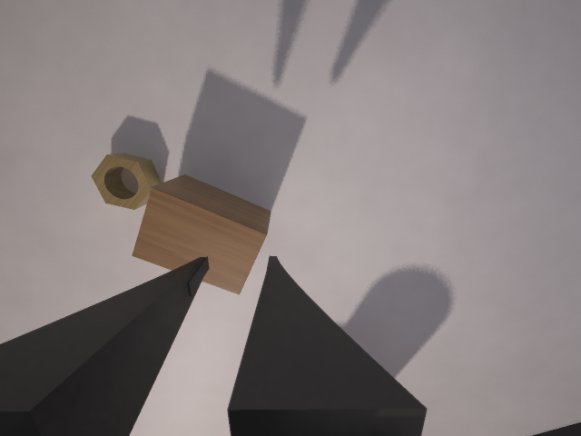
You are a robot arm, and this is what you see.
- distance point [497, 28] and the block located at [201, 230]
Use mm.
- ~215mm.
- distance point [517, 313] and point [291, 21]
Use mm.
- ~294mm.
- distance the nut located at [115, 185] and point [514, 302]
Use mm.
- ~331mm.
